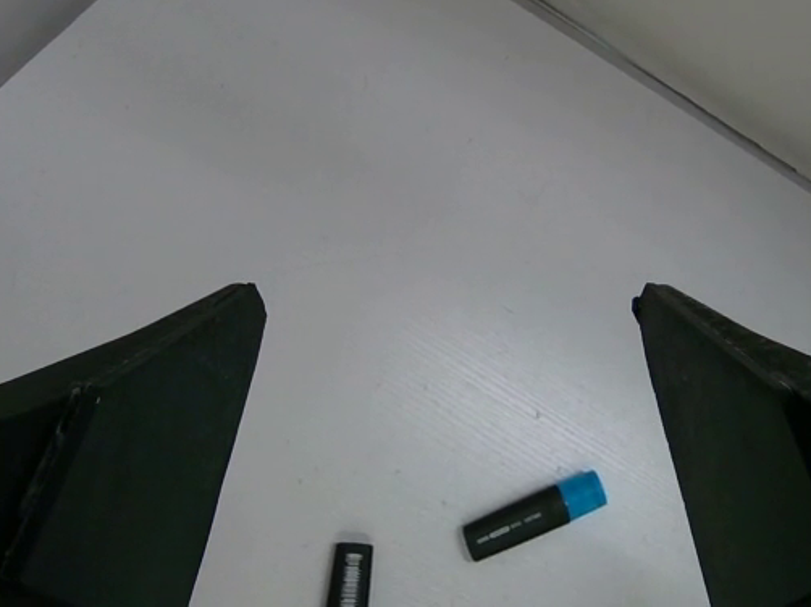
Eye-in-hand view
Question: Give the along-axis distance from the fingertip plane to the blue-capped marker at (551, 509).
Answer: around 42 millimeters

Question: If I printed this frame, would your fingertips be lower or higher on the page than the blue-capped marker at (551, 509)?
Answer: higher

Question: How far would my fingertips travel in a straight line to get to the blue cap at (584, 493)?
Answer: around 354 millimeters

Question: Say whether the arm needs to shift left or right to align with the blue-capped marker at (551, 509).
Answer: right

